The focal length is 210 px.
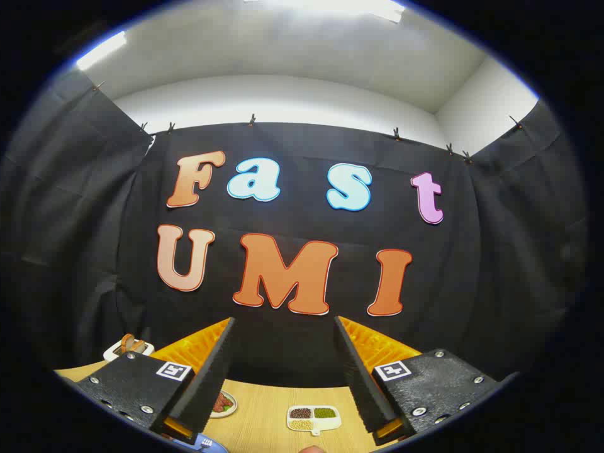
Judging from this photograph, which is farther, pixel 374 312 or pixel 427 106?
pixel 427 106

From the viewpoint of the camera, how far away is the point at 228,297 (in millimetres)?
700

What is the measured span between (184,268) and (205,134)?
80.2cm

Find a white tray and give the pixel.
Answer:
(130, 346)

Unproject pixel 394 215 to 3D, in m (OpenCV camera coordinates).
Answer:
(0.378, -0.054, 0.786)

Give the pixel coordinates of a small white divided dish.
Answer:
(313, 419)

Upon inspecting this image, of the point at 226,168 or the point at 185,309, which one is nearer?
the point at 185,309

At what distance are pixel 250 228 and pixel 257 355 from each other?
1.882ft

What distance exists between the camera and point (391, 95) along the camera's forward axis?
5.098ft

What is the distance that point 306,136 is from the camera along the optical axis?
920 millimetres

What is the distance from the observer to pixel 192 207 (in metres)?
0.800

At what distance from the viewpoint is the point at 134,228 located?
0.762m

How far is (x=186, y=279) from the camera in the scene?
0.715m

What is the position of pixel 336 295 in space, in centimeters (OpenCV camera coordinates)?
(12.7, 28.4, 70.2)

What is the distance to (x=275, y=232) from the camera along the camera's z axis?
2.503 feet

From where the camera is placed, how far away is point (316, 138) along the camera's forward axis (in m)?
0.915

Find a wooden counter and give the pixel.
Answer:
(264,421)

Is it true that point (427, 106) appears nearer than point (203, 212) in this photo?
No

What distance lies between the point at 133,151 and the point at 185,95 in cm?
106.1

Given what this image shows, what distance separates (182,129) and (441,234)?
1.512 m
